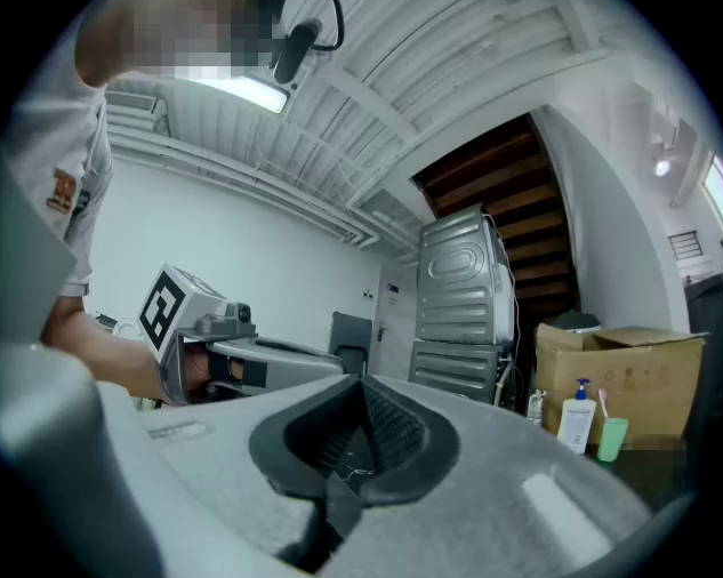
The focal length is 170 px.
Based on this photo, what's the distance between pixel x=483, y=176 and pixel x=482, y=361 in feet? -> 5.7 ft.
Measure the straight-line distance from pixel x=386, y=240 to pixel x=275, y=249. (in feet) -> 6.3 ft.
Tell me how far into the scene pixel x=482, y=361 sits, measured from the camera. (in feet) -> 2.3 ft.
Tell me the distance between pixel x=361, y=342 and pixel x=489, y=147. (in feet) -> 8.9 ft.
